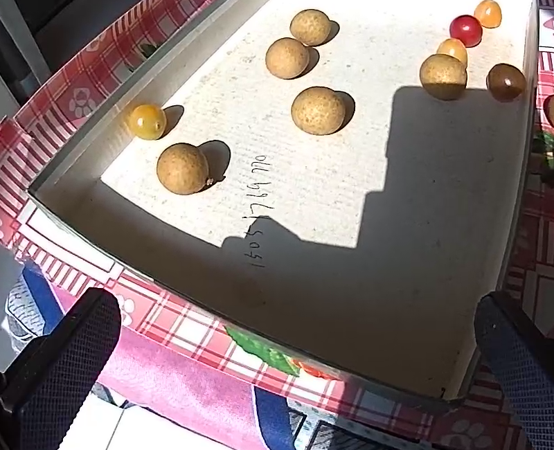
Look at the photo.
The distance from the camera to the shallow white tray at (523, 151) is 0.16 metres.
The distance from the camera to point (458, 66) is 0.20 metres.
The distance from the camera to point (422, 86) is 0.22 metres.
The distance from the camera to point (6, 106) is 1.15 metres.
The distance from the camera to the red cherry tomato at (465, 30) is 0.23 metres.
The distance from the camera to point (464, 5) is 0.27 metres.
